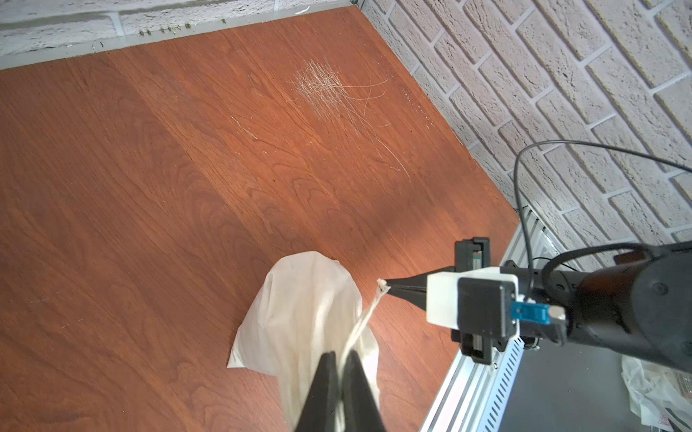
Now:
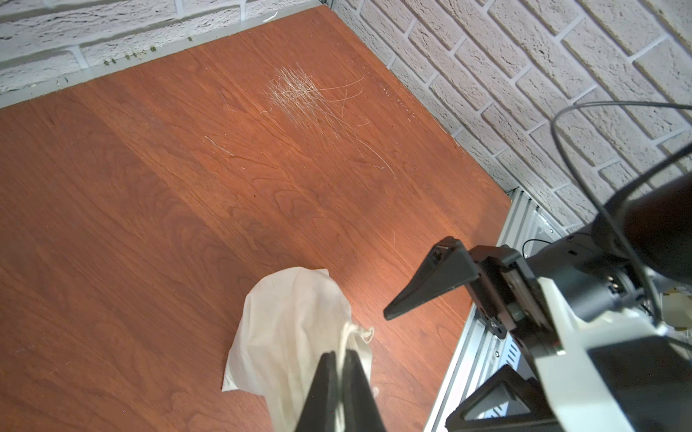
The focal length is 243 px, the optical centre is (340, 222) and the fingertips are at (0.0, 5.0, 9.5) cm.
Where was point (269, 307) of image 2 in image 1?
[288, 288]
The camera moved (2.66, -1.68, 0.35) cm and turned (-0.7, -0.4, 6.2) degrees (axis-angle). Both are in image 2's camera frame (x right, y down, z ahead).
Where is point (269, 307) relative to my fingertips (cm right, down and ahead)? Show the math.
In image 1: (288, 288)
Lens distortion: small
Without the rotation = (288, 288) rotated by (0.7, 0.4, -6.2) degrees = (297, 290)
Shift in x = 297 - 269 = 28 px
Pixels from centre = 297 - 340 = -43 px
Depth = (focal length × move right - pixels from centre × move ahead) / shift = (243 × 2.66 - (-43) × 0.35) / 28 = (646.38 - (-15.05)) / 28 = 661.43 / 28 = 23.6 cm
Right of the camera ≈ -6.9 cm
Down from the camera ≈ 7.7 cm
From the fingertips = (right, down, depth) - fingertips = (-6.9, 7.7, 23.6) - (0.0, 5.0, 9.5) = (-6.9, 2.7, 14.1) cm
If I closed now, would that point be between the fingertips? no
